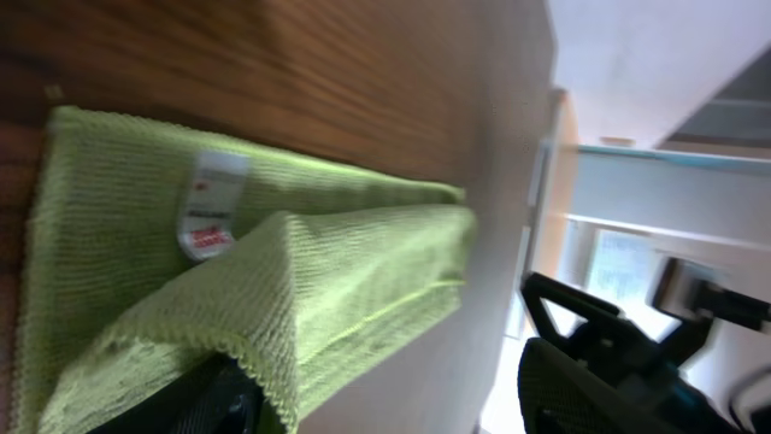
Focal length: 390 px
How far forward must the end effector still travel before its fingertips draw level with the cloth at <335, 281> in mm? Answer in a sentence.
The fingertips would draw level with the cloth at <335, 281> after a forward move of 72 millimetres.
How far forward must the end effector still travel before its fingertips draw level with the white label at <205, 236> in mm? Answer in a sentence.
The fingertips would draw level with the white label at <205, 236> after a forward move of 48 millimetres.
The gripper should point straight at the white label at <205, 236>. How far must it move in each in-plane direction in mm? Answer in a sentence.
Getting the TCP in line with the white label at <205, 236> takes 62 millimetres to the left and 7 millimetres up.
Which direction, left or right, aligns the end effector with the cloth at <335, 281>? Answer in a sentence.
Horizontally, the cloth at <335, 281> is offset from the gripper to the left.
